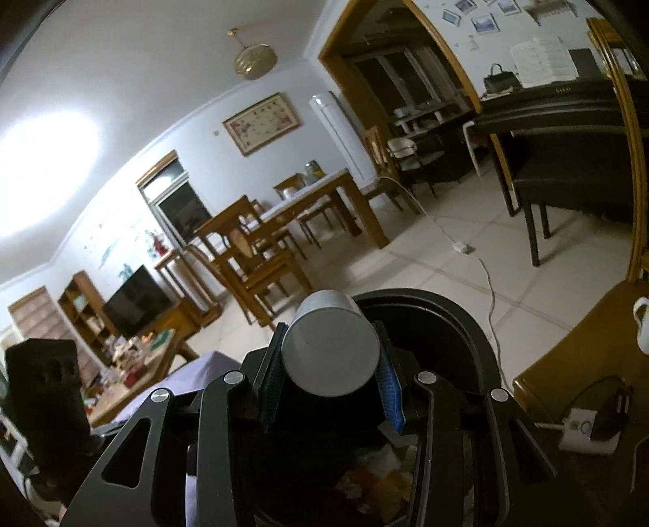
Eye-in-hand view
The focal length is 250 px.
The distance between the lens and the point at (293, 372) is 0.09 m.
Along the camera's viewing axis, the point at (469, 174) is 2.71 m out.
From the lens, the point at (297, 346) is about 0.10 m away.
The distance between the camera and the point at (278, 71) comes out to 3.11 m.
Along the camera's viewing axis, the point at (234, 140) is 3.28 m out.
The point at (177, 299) lies at roughly 3.29 m from the camera.
Looking through the camera, the point at (333, 152) is about 3.66 m away.
